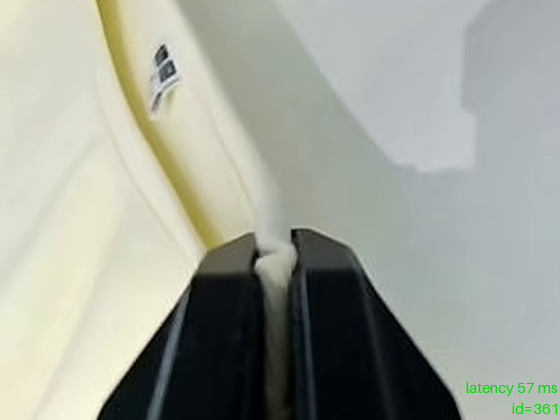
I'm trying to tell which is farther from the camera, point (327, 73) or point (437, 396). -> Point (327, 73)
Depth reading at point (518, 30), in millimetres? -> 125 millimeters
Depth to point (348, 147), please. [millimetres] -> 142 millimeters
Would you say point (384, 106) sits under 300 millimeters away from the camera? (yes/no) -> Yes
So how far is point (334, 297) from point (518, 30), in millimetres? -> 92 millimeters
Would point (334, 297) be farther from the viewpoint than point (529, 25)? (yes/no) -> No
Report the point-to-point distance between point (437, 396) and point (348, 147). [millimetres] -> 90 millimeters
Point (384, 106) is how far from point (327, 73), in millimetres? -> 21 millimeters
